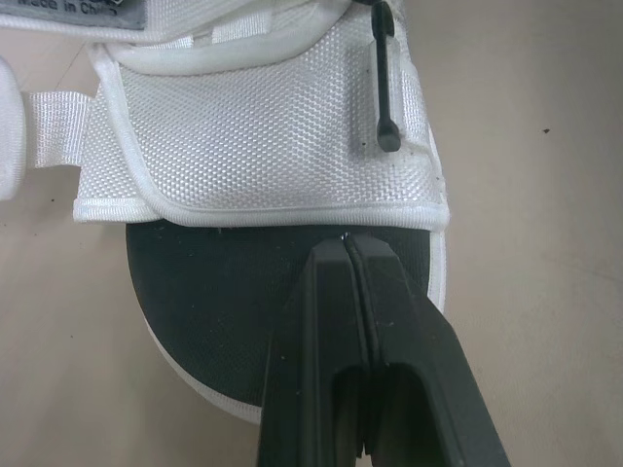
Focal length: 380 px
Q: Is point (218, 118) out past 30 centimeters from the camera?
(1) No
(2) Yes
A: 1
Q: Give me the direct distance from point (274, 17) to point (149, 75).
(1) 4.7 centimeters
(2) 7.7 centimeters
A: 1
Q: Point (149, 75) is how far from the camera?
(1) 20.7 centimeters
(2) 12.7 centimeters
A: 2
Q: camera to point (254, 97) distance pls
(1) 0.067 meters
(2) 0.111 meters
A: 2
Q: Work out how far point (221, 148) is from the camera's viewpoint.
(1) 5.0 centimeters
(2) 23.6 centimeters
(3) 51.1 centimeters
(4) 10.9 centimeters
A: 4
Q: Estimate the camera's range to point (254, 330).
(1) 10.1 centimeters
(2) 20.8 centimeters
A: 1
